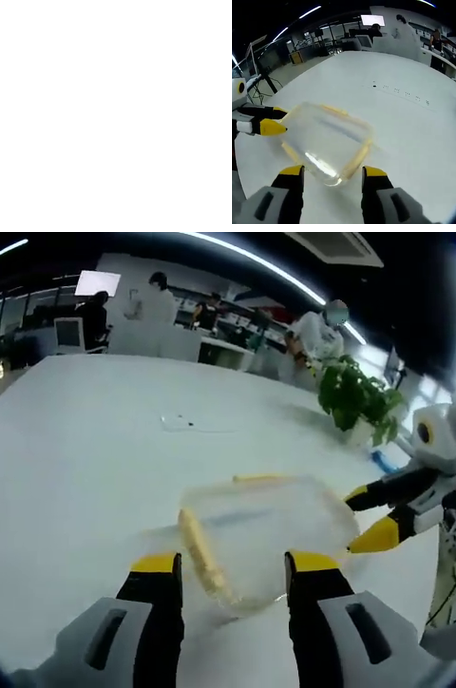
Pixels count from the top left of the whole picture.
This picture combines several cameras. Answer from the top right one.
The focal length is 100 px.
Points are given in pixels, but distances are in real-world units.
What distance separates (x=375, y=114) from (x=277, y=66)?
5936mm

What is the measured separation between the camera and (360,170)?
0.535 ft

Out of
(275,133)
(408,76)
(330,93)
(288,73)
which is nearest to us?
(275,133)

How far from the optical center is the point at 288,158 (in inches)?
7.69

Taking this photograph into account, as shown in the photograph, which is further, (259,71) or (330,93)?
(259,71)

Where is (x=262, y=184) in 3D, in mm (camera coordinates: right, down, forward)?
(-209, 192, 134)

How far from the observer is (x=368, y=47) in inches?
63.20

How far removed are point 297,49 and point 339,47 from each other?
2133mm

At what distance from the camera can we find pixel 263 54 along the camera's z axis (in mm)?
3227

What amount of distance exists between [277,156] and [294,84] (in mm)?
426

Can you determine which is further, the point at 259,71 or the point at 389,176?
the point at 259,71

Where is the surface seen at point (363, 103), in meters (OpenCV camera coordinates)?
(0.059, -0.026, 0.292)

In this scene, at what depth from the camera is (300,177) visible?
7.0 cm

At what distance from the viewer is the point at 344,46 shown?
3.507 meters

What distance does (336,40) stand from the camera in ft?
11.746

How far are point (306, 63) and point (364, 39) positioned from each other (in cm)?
296.2

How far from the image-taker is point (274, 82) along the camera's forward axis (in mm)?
2732
